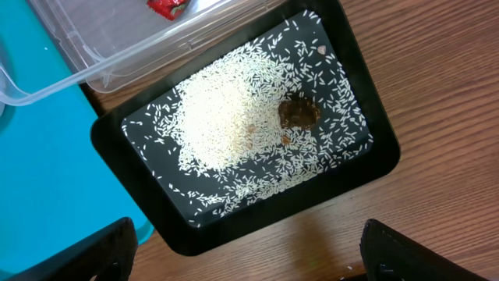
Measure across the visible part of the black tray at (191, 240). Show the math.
True size ≈ 27.3 cm
Edges: (121, 181), (368, 74)
Apparent size = sqrt((368 - 121)^2 + (181 - 74)^2) = 269 px
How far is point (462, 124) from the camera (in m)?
0.268
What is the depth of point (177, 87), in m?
0.273
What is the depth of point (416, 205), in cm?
30.1
